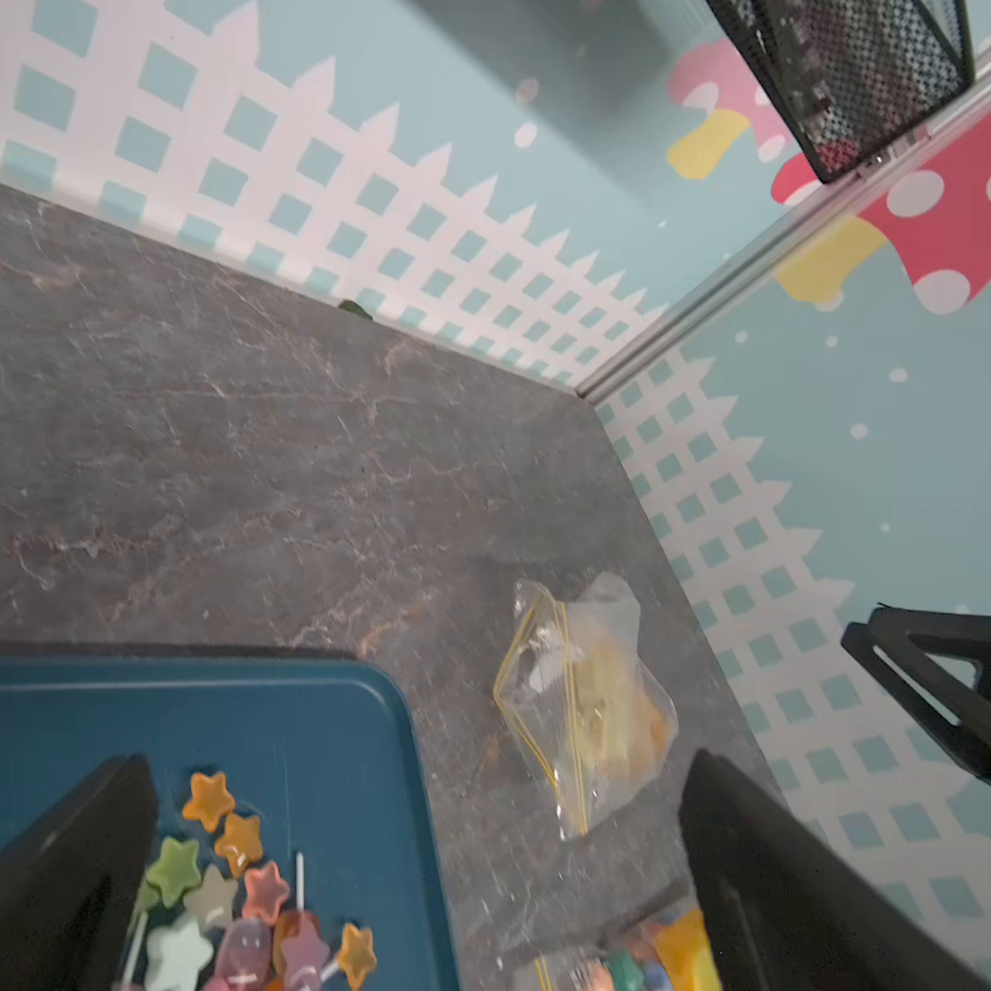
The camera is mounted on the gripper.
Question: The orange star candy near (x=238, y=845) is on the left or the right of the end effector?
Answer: My answer: left.

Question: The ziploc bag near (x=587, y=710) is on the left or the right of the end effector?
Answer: My answer: right.

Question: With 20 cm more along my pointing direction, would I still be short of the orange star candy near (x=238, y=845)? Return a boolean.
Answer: False

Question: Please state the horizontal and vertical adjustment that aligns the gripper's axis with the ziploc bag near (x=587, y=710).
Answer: The gripper should go 0.134 m right and 0.263 m down.

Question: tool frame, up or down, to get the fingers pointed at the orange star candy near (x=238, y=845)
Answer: You'd move down.

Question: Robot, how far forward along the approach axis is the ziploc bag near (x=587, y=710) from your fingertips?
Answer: The ziploc bag near (x=587, y=710): 0.246 m.

